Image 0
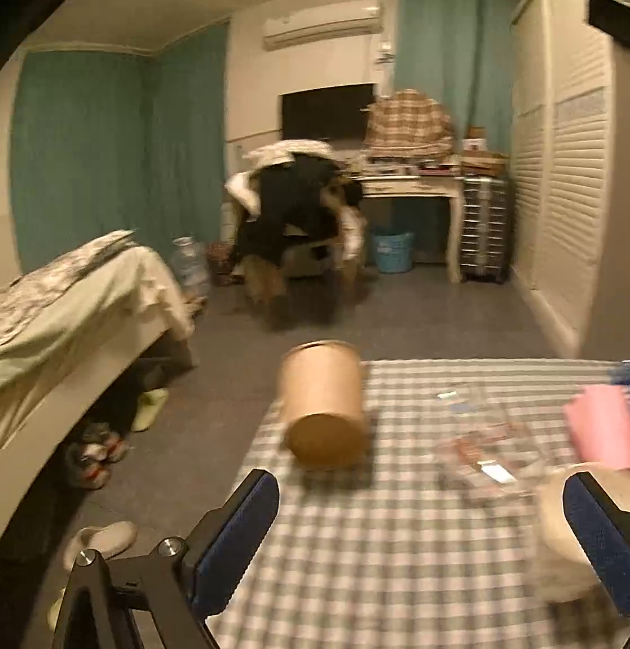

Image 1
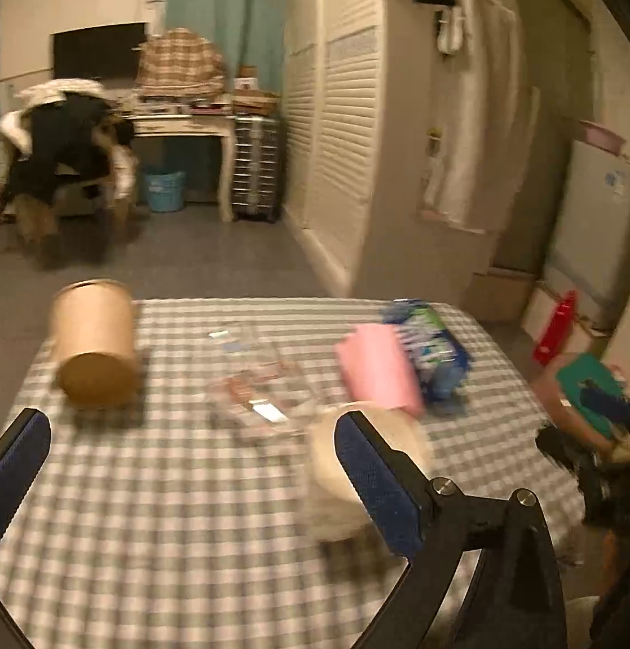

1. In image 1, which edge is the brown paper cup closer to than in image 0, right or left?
left
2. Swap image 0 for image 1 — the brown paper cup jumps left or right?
left
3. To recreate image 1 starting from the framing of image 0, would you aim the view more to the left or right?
right
